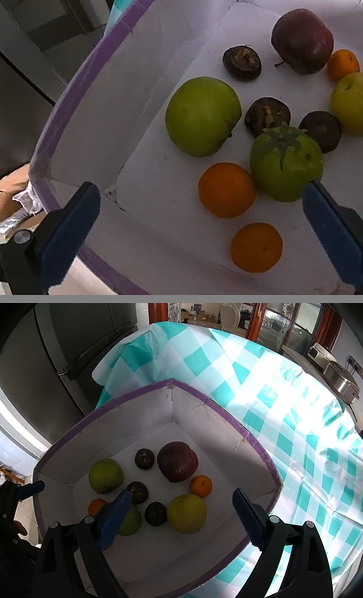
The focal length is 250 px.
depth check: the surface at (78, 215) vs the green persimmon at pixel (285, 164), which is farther the green persimmon at pixel (285, 164)
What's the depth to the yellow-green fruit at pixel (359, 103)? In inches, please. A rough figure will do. 7 in
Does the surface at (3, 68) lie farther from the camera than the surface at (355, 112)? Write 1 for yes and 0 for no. 1
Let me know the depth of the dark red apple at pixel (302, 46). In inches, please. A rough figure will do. 8 in
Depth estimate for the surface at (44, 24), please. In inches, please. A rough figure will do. 17 in
